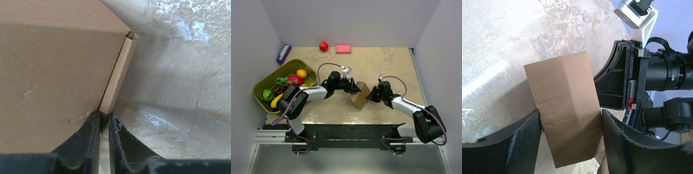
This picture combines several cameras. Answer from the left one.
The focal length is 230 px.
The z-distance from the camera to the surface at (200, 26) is 0.133 metres.
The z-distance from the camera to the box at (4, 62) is 0.104 metres.
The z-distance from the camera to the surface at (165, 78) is 0.152 metres.
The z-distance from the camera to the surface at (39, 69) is 0.113 metres.
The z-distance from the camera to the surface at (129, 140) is 0.097 metres.
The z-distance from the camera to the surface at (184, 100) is 0.150 metres.
